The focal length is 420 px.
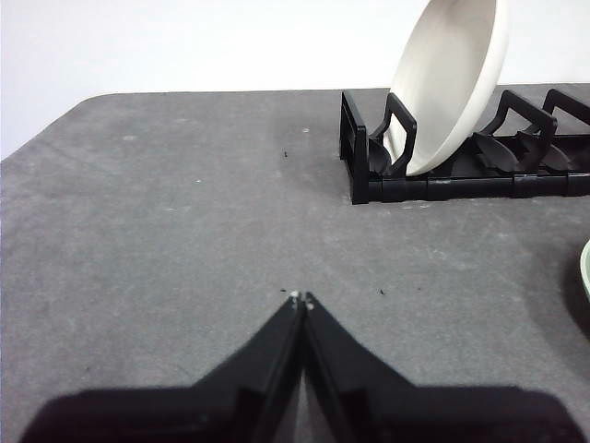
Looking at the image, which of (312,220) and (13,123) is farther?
(13,123)

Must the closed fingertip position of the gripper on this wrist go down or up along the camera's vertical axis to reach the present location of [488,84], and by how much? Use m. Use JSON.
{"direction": "up", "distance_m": 0.136}

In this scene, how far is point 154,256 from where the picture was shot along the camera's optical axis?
1.133 ft

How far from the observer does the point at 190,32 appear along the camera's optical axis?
0.694 m

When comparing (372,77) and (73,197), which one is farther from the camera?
(372,77)

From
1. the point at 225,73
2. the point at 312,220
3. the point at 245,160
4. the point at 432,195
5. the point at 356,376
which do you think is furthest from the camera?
the point at 225,73

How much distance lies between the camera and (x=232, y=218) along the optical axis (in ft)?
1.286

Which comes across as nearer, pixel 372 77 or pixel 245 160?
pixel 245 160

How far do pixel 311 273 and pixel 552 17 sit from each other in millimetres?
678

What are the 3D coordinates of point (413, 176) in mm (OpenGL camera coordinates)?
(110, 45, -415)

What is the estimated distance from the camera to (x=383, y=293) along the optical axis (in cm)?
30.5

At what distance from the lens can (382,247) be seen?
35.1 centimetres

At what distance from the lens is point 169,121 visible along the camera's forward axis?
0.616 m

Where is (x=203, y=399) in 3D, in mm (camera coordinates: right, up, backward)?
(-13, -23, -55)

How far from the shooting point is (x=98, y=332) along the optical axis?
27.8 cm

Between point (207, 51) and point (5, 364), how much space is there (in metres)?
0.590

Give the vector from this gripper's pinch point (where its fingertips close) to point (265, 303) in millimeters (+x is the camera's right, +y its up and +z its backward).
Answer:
(-26, -31, -166)

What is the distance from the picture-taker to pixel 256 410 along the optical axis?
0.222ft

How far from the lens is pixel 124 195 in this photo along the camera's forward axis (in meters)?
0.433

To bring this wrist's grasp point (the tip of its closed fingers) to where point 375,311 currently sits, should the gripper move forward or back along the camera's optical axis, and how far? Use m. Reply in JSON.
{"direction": "forward", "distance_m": 0.157}

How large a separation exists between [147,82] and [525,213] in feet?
2.077

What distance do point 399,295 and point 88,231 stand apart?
0.276 m

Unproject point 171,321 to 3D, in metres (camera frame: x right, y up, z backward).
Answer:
(-0.088, -0.067, -0.285)

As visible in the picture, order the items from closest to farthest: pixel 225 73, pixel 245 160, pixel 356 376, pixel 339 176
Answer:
pixel 356 376
pixel 339 176
pixel 245 160
pixel 225 73

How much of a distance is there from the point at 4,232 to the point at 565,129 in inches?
25.95

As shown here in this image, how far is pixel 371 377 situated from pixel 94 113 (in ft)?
2.284

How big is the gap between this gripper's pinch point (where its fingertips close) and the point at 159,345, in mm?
171
